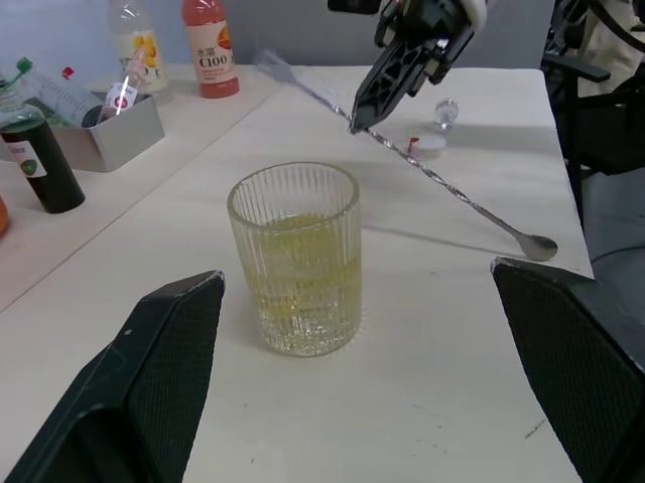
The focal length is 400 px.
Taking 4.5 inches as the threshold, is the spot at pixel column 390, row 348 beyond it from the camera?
yes

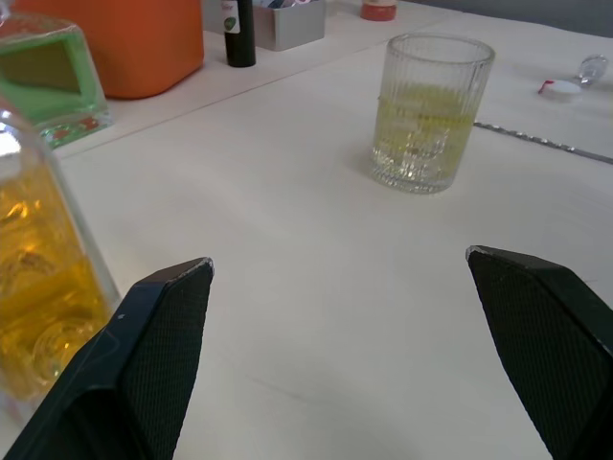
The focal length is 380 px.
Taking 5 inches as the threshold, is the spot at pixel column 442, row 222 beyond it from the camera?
yes

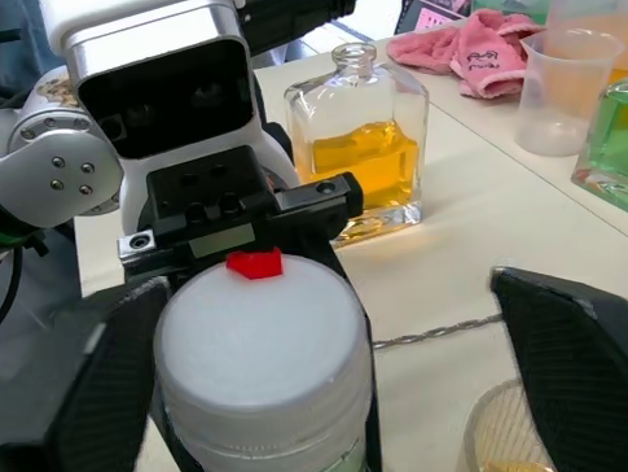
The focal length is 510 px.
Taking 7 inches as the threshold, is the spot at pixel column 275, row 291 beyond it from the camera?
no

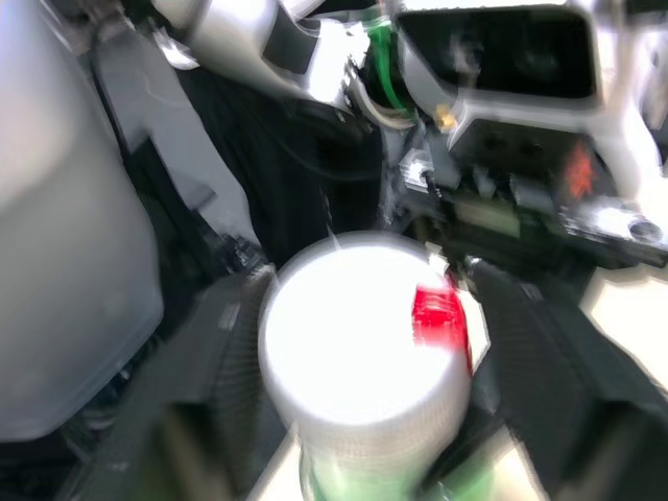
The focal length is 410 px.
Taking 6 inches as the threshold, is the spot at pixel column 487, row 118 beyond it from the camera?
no

